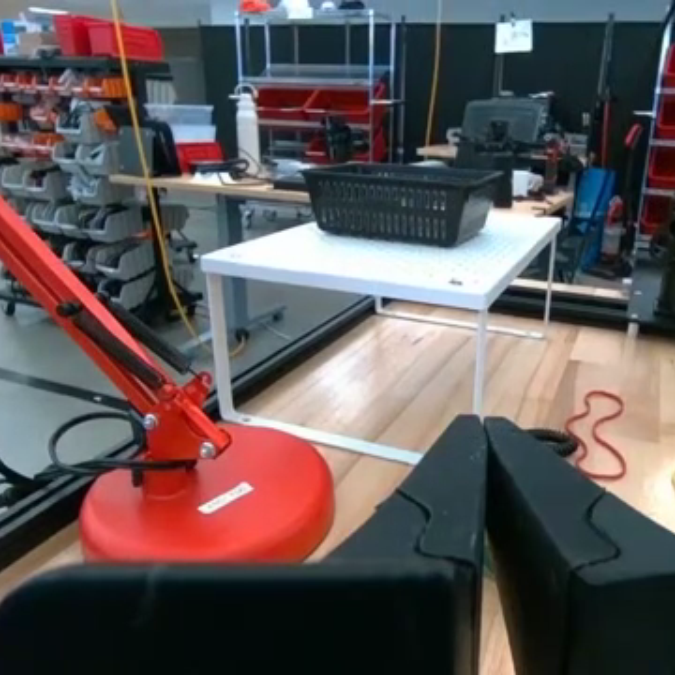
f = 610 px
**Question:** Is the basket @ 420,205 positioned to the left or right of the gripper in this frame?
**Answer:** left

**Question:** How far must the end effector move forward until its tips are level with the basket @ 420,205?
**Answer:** 401 mm

